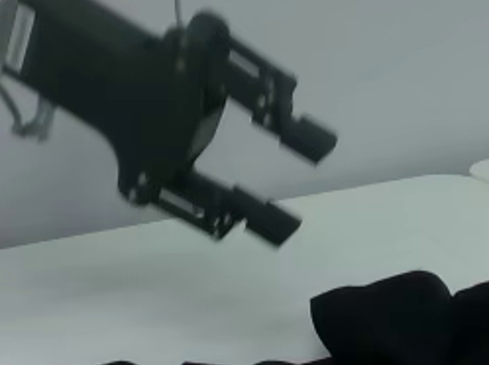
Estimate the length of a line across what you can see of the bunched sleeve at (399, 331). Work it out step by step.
Physical span ≈ 6.2 cm
Endpoints: (326, 348), (449, 320)
Apparent span = √((449 − 326)² + (348 − 320)²) = 126 px
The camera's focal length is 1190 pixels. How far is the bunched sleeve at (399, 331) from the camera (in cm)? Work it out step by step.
Depth = focal length × physical span ÷ apparent span = 1190 × 6.2 ÷ 126 = 58.6 cm
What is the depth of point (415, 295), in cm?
57.6
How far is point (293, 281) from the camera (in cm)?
67.7
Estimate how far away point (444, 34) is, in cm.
87.3
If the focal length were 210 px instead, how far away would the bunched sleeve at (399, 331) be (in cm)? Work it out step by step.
Depth = focal length × physical span ÷ apparent span = 210 × 6.2 ÷ 126 = 10.3 cm
